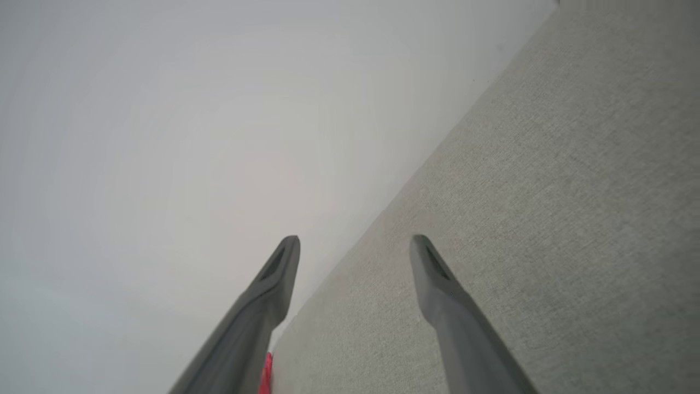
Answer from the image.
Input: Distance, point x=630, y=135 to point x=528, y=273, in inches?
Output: Somewhere around 4.2 inches.
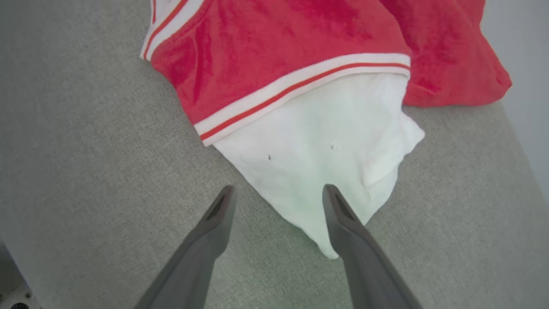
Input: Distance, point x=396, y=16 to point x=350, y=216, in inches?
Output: Somewhere around 6.6 inches.
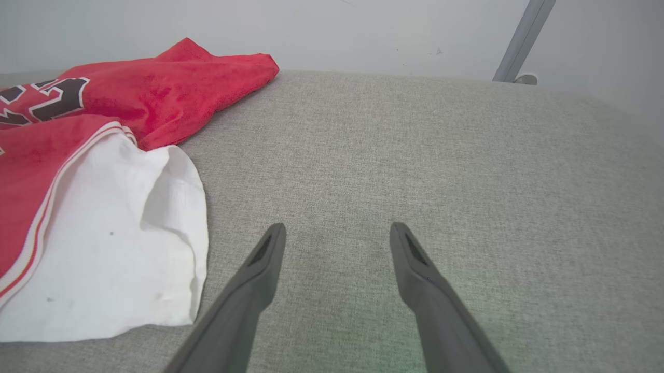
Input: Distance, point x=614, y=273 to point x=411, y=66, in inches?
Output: Somewhere around 14.7 inches.
